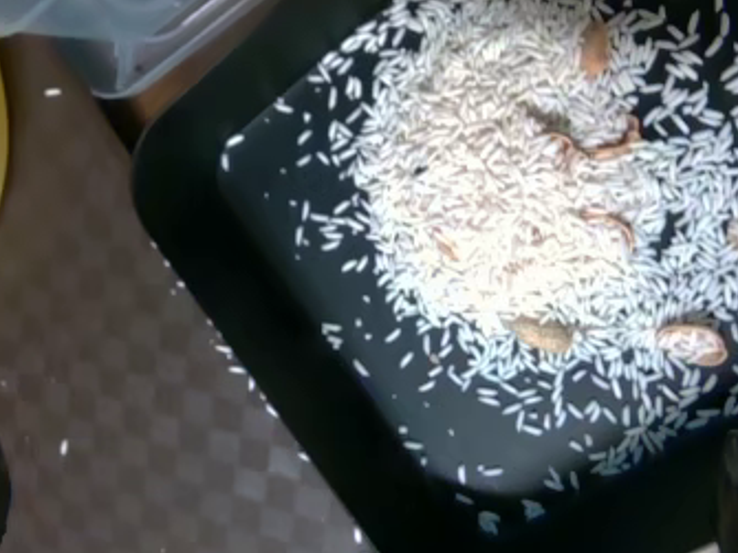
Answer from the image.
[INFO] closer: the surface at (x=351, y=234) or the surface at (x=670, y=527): surface at (x=670, y=527)
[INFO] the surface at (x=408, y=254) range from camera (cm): 23.8
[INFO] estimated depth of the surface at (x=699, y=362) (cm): 22.1
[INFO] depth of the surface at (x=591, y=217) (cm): 21.9
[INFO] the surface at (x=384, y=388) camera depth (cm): 25.1
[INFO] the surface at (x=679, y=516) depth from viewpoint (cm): 20.9
